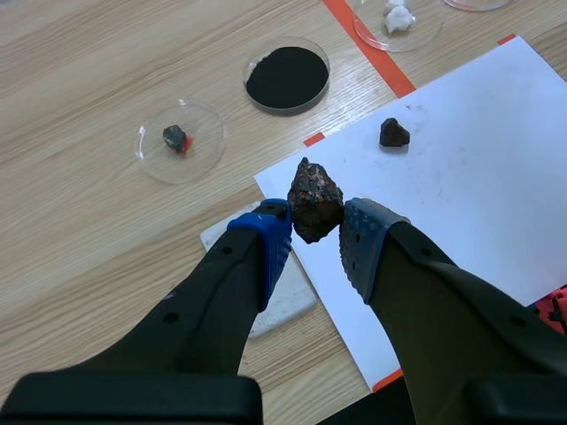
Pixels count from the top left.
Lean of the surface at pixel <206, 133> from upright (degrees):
90°
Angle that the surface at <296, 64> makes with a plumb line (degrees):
88°
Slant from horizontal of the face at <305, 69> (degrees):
2°
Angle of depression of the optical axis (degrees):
70°
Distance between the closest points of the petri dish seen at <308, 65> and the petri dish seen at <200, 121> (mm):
34 mm
